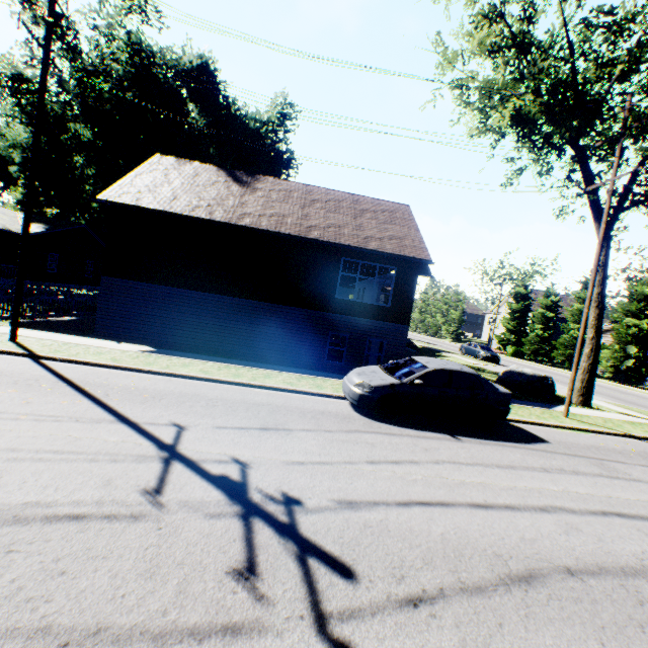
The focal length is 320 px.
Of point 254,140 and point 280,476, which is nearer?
point 280,476

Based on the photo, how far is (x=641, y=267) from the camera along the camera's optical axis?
50.4 meters

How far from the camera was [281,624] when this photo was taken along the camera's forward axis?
9.02 ft

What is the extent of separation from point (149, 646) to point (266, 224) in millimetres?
15526

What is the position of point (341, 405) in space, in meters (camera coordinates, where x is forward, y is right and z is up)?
(9.42, 0.52, -2.37)

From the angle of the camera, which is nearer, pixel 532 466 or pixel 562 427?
pixel 532 466

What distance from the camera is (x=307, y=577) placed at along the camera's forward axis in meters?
3.26

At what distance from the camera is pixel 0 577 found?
2723 millimetres

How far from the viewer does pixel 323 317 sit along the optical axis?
16438 mm

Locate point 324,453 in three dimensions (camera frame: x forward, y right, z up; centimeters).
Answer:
(610, 1, -243)

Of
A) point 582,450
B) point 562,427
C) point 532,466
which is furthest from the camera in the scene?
point 562,427

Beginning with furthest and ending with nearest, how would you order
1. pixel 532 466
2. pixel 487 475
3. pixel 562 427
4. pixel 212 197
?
pixel 212 197
pixel 562 427
pixel 532 466
pixel 487 475

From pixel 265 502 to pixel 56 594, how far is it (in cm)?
220

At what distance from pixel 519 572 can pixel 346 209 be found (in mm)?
18285

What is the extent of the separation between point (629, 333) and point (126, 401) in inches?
1638

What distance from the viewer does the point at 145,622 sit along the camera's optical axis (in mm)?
2580

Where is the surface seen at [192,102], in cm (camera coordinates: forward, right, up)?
(3309, -1339, 2260)

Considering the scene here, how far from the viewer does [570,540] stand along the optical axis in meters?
4.62

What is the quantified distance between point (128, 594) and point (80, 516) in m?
1.26

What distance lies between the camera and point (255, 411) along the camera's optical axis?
773 centimetres

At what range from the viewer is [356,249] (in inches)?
628

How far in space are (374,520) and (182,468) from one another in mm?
2848

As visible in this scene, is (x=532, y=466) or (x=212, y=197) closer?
(x=532, y=466)
